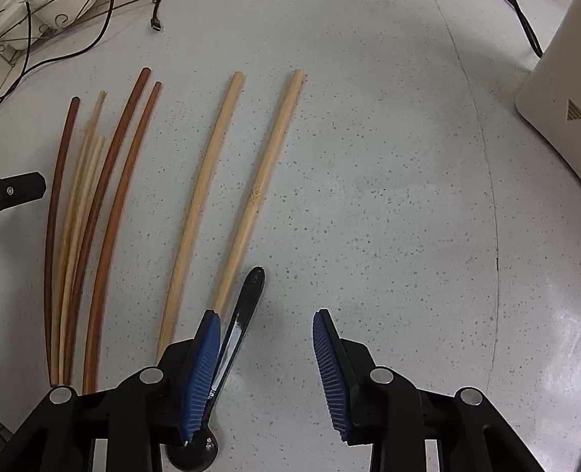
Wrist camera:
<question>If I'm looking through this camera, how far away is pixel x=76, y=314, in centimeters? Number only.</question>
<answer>16.6</answer>
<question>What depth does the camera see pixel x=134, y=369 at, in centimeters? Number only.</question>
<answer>15.3</answer>
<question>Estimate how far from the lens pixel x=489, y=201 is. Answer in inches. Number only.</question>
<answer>6.1</answer>
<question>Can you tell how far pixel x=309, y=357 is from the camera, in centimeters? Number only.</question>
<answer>14.5</answer>
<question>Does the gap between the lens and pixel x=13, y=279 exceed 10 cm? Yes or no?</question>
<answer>yes</answer>
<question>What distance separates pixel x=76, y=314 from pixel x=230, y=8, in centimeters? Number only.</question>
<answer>28.7</answer>
